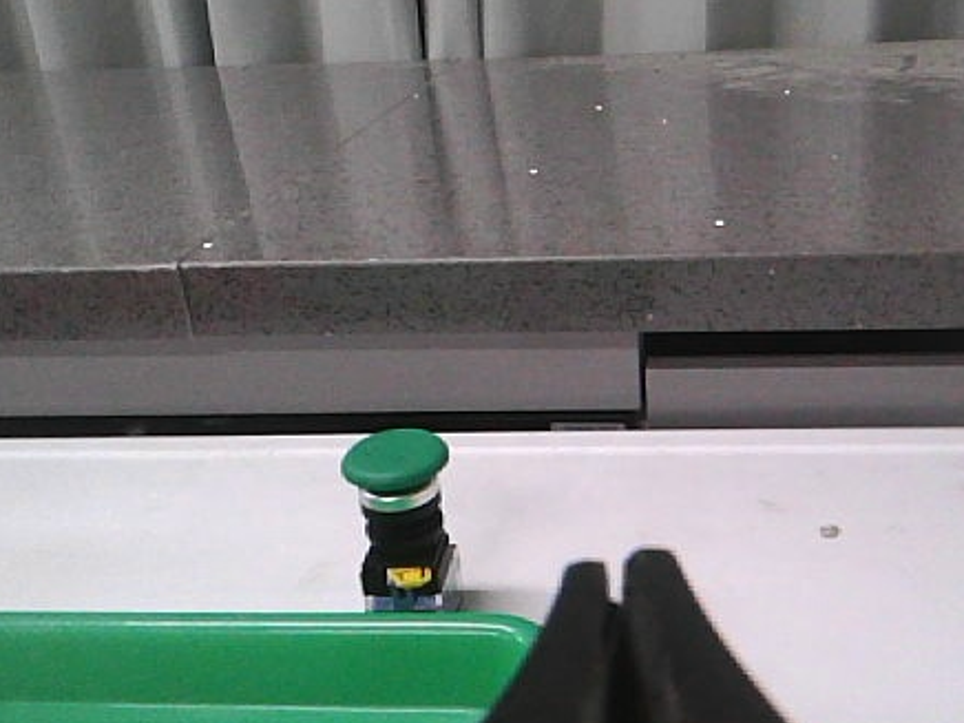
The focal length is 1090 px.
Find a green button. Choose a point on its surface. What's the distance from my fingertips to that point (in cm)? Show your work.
Where the fingertips would meet: at (637, 640), depth ≈ 11.7 cm
Green button: at (399, 460), depth ≈ 39.4 cm
Ahead = object depth - fingertip depth = 39.4 - 11.7 = 27.7 cm
Right of the fingertips ≈ -7.9 cm
Down from the fingertips ≈ 1.1 cm
Straight-line distance = √(ahead² + right² + down²) = √(27.7² + (-7.9)² + 1.1²) = 28.8 cm
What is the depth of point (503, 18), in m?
0.991
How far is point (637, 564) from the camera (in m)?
0.112
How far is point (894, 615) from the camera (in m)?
0.419
